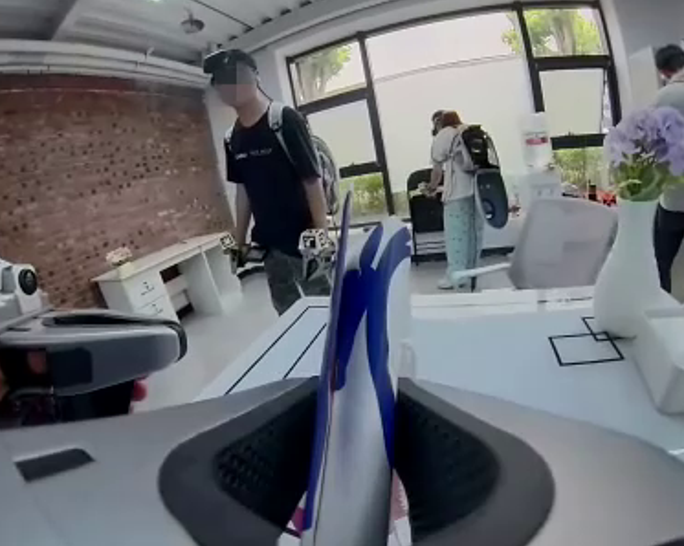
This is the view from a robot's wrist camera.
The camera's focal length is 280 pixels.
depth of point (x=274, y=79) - 2663 millimeters
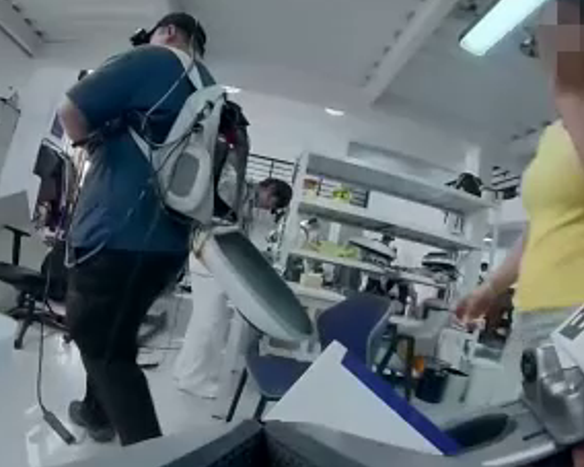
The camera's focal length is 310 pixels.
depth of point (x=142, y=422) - 755 millimeters
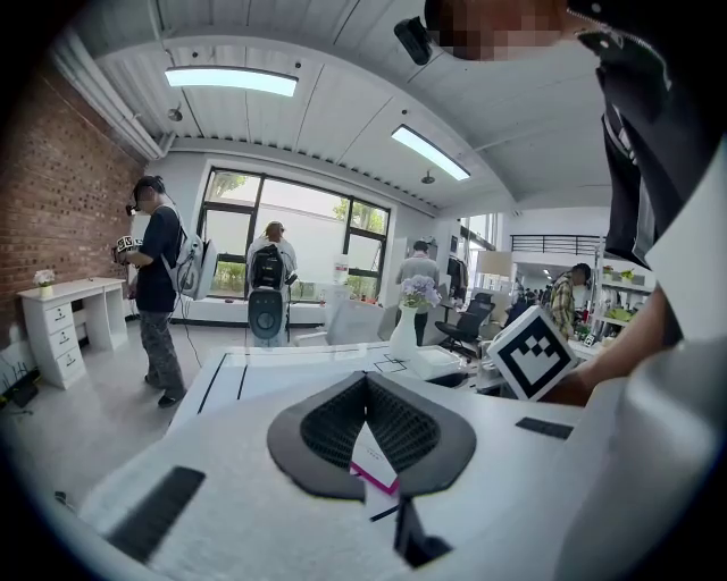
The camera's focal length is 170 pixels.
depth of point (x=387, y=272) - 3562 millimeters
